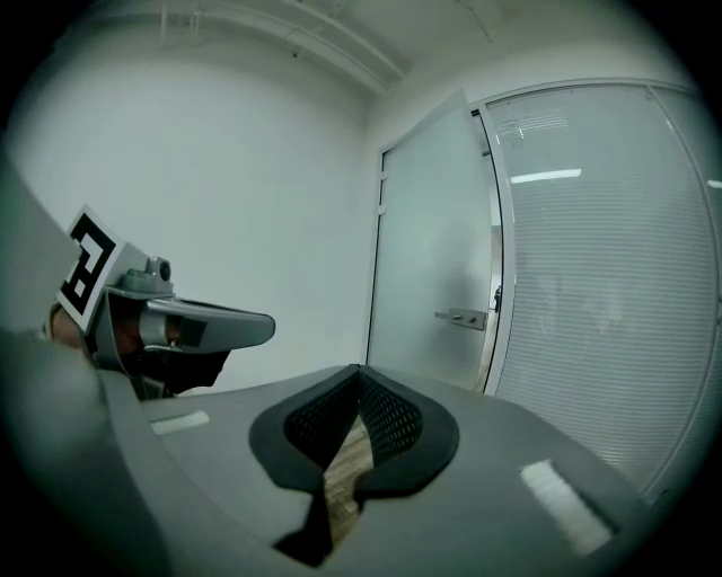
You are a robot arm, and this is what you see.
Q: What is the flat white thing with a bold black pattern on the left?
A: A square printed marker tag
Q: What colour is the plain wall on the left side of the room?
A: The wall is white, with a slight greenish tint.
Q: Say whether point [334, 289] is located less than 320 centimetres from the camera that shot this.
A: Yes.
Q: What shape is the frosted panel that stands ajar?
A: A tall rectangle
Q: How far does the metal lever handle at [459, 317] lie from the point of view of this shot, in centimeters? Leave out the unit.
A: 63.8
